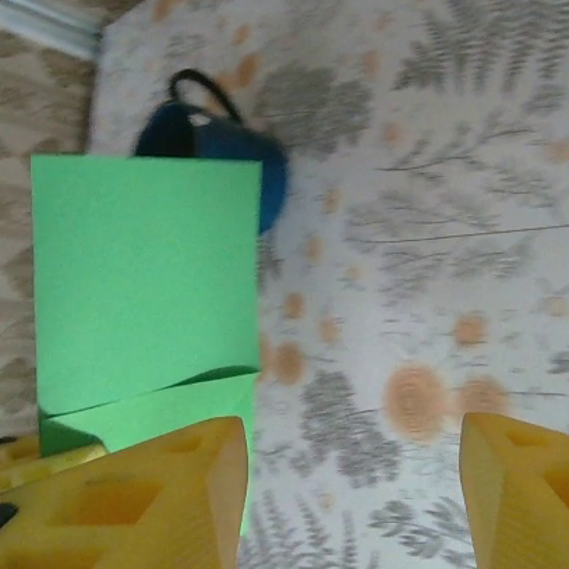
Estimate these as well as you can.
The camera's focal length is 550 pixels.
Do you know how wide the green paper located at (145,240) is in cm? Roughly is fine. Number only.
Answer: 9
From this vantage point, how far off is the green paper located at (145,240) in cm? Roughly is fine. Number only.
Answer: 23
